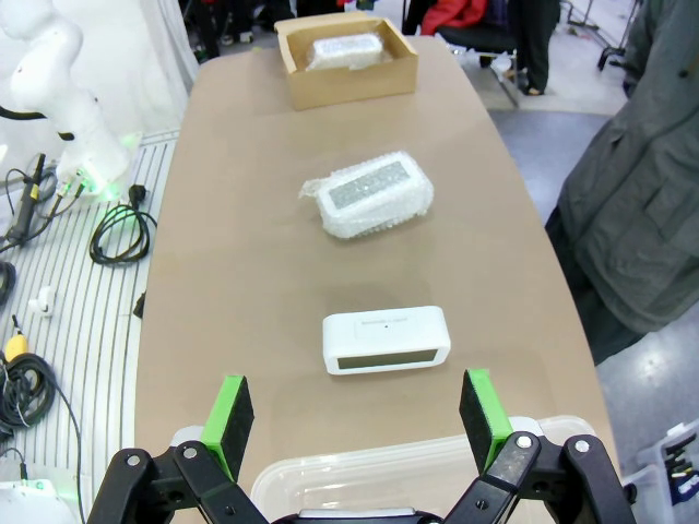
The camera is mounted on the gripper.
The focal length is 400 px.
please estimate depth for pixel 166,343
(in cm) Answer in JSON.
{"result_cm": 48}
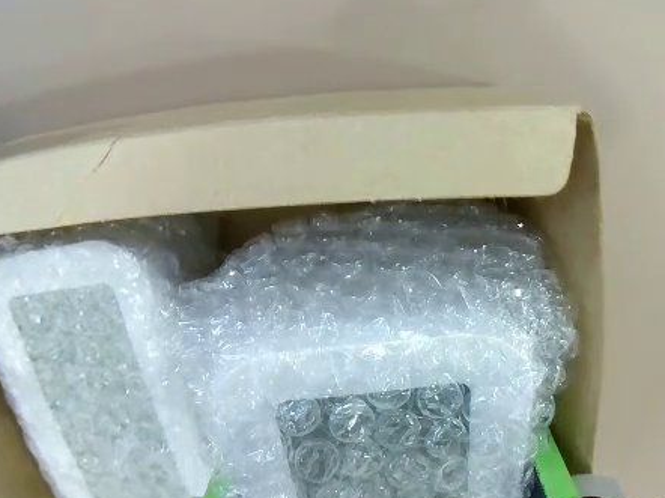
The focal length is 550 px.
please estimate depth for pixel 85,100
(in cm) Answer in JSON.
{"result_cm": 18}
